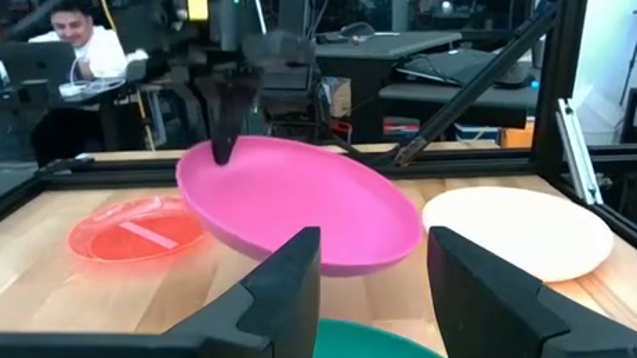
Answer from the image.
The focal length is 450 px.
Is the surface at (398,286) nearer the camera than the table at (10,239), or is it the reverse? The surface at (398,286)
Compute the depth of the surface at (540,94) in camera coordinates. In inches, please. Roughly is fine. 24 in
For this image, is the camera closer to the surface at (180,29) or not, when compared with the surface at (423,286)? Write 1 for yes and 0 for no. 1
Tell me the distance between the camera and the surface at (357,69). In inches, please. Roughly is fine. 38 in
Distance, the surface at (423,286) to the table at (10,239) in inches? Roughly is fine. 17 in
